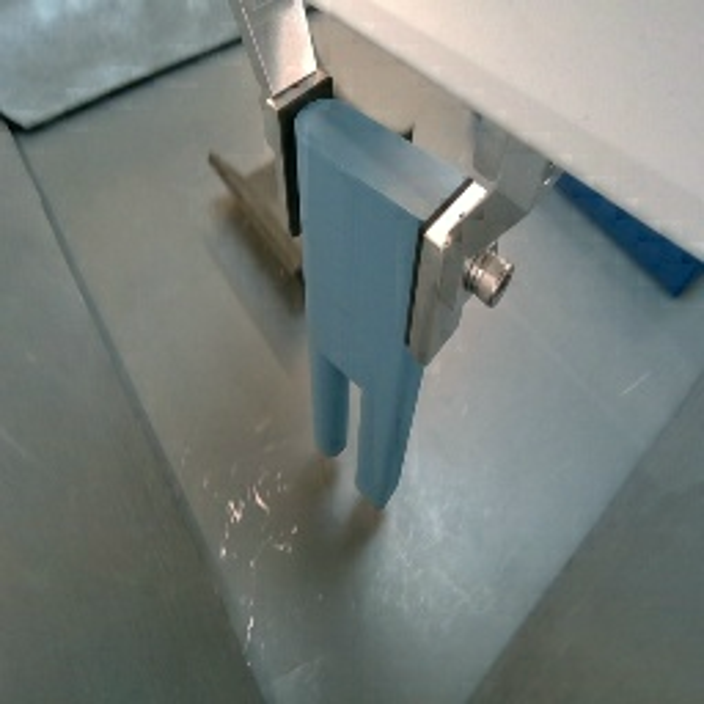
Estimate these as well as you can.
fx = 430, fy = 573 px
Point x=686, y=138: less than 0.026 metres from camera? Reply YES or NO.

NO

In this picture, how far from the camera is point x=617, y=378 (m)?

0.300

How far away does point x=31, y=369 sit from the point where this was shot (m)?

0.242

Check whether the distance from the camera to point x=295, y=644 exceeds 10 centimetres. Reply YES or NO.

YES

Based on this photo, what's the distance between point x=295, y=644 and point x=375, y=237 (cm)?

17.8

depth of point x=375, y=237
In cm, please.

12.2

